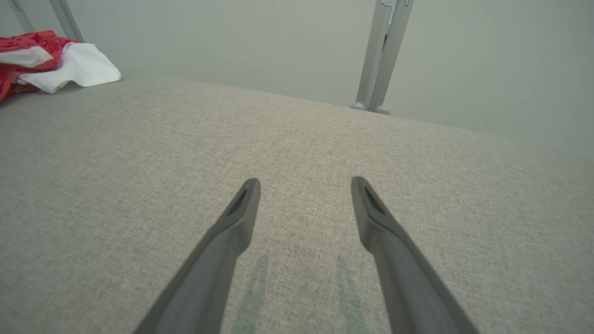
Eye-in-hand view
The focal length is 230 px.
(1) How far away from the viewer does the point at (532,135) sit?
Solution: Approximately 501 mm.
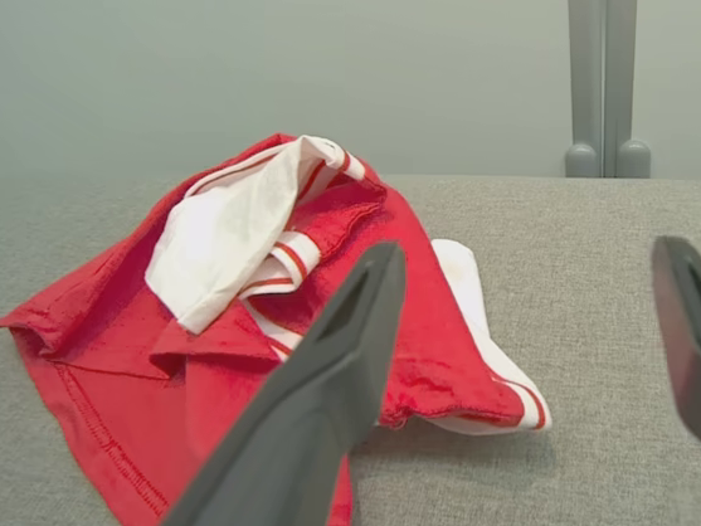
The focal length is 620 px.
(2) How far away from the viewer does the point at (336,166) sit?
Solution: Approximately 295 mm.
